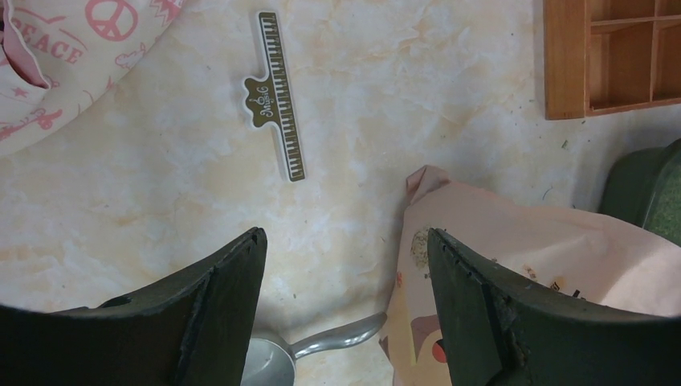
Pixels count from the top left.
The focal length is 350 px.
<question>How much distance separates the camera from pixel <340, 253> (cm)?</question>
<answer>I'd estimate 35.0 centimetres.</answer>
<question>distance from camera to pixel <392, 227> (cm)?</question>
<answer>It's 36.0 centimetres away.</answer>
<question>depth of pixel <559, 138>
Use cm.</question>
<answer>Roughly 39.9 centimetres from the viewpoint.</answer>
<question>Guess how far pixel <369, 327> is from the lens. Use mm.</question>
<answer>328 millimetres from the camera.</answer>
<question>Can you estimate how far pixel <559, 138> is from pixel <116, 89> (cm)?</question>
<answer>roughly 45.0 centimetres</answer>
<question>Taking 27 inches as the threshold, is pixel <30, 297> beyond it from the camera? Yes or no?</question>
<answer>no</answer>
